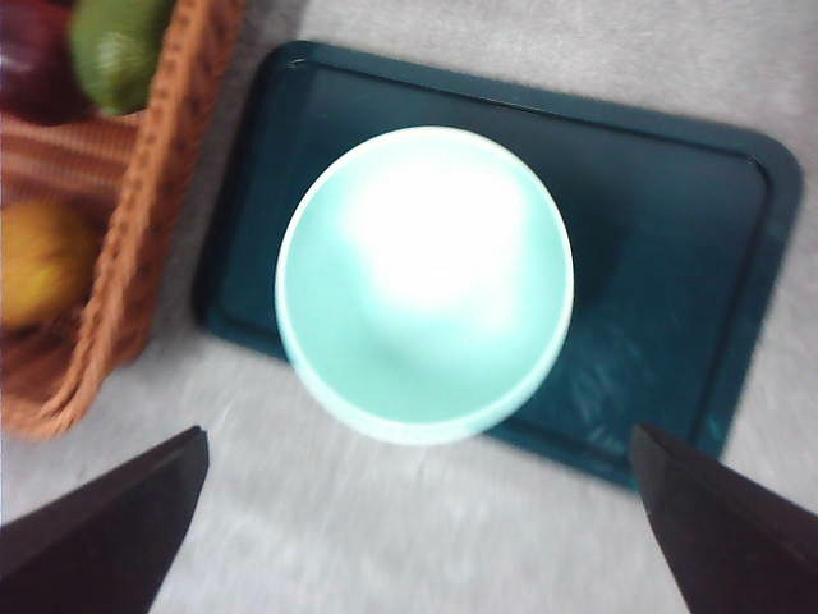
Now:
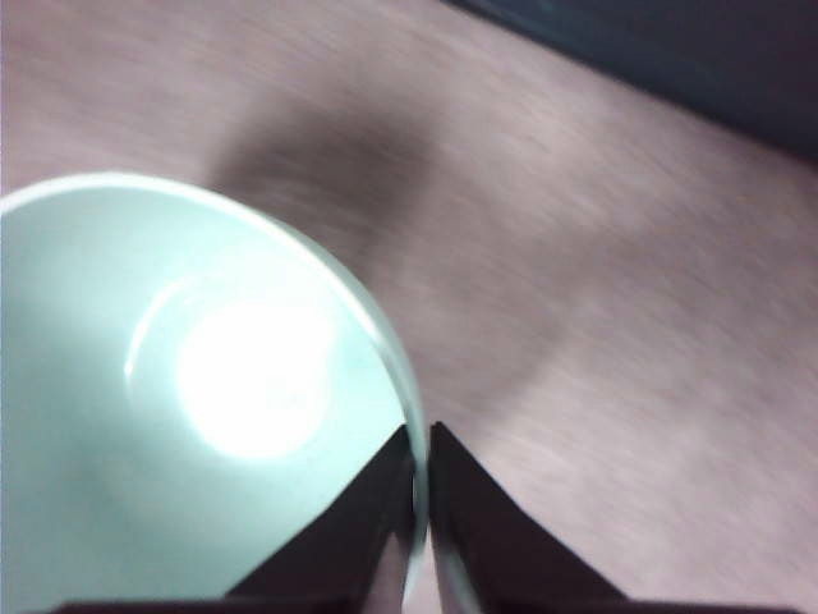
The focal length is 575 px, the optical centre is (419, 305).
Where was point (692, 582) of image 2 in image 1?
out of view
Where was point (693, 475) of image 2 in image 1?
out of view
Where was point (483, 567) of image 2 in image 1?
on the gripper
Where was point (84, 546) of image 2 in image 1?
out of view
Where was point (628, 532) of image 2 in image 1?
out of view
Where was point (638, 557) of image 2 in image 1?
out of view
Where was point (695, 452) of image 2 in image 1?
out of view
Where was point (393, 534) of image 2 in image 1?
on the gripper
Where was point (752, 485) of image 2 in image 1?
out of view
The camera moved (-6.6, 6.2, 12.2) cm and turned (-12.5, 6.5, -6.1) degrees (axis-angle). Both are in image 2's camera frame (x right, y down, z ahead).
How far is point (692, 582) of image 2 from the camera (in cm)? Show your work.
Same point in image 1: out of view, so can't triangulate
Depth ~ 17.8 cm
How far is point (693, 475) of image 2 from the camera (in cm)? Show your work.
Same point in image 1: out of view, so can't triangulate
Depth ~ 17.3 cm
